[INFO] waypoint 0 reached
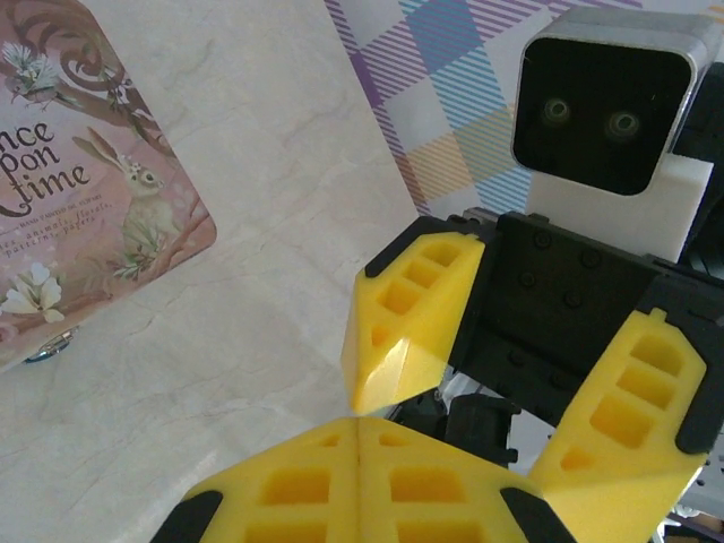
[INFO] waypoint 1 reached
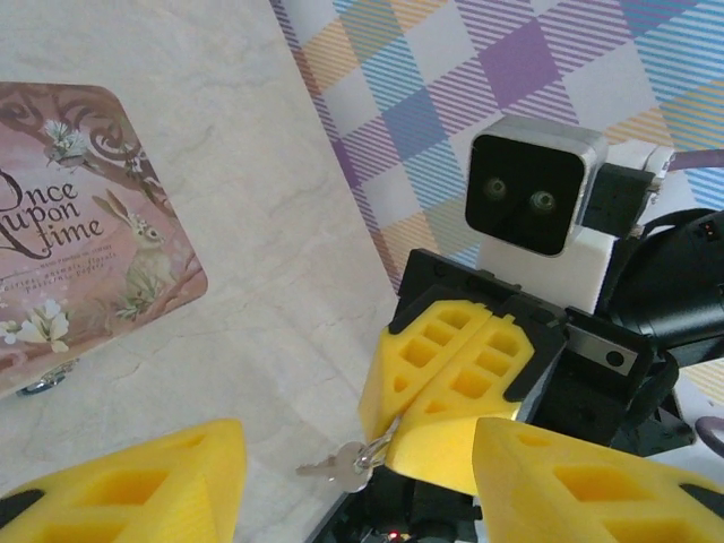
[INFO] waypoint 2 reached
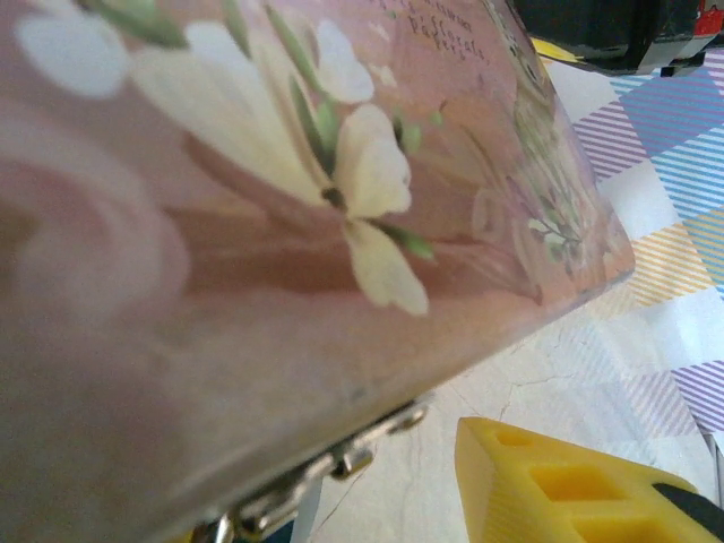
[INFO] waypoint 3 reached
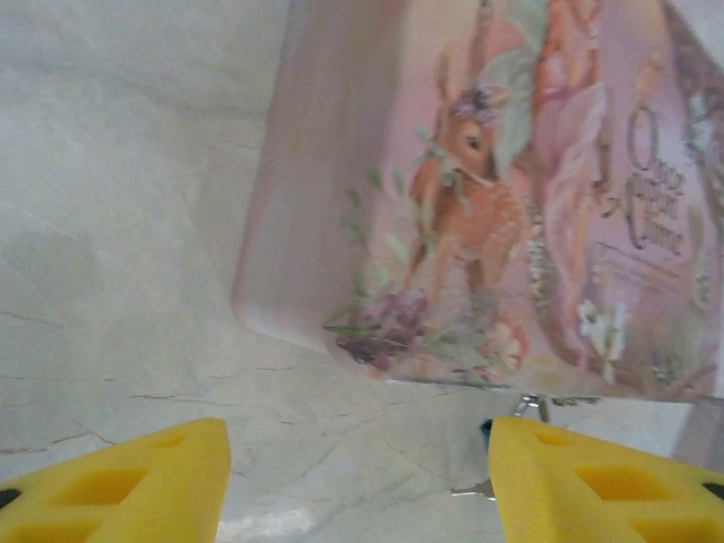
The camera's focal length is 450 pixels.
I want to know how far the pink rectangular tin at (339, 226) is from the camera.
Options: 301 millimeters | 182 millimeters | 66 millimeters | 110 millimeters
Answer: 110 millimeters
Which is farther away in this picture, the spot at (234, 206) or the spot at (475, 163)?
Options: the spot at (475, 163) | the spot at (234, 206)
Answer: the spot at (234, 206)
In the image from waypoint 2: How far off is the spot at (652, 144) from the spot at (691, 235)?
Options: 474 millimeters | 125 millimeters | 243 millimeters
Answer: 125 millimeters
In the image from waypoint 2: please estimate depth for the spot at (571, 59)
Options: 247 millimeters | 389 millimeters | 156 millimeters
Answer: 156 millimeters
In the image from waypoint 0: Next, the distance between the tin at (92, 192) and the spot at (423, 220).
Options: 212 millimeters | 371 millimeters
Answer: 212 millimeters
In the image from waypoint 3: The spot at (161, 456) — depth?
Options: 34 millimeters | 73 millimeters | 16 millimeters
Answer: 73 millimeters
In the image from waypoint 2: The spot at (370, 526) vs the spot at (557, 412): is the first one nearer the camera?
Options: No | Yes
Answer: Yes
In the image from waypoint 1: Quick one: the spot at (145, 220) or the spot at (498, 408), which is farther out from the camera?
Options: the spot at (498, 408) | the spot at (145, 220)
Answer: the spot at (145, 220)
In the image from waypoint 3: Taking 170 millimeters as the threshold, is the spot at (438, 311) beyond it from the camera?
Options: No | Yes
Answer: No
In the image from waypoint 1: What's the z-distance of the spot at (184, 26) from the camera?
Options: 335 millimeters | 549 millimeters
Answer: 549 millimeters
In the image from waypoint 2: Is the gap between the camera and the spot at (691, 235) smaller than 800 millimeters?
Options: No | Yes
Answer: Yes
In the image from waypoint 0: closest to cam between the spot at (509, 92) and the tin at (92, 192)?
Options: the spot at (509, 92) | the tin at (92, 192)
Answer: the tin at (92, 192)
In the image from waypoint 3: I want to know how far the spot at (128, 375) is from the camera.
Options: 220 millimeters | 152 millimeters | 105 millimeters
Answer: 152 millimeters
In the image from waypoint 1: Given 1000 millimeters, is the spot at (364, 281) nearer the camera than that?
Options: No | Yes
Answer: Yes
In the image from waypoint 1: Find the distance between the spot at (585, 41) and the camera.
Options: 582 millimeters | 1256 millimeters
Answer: 582 millimeters
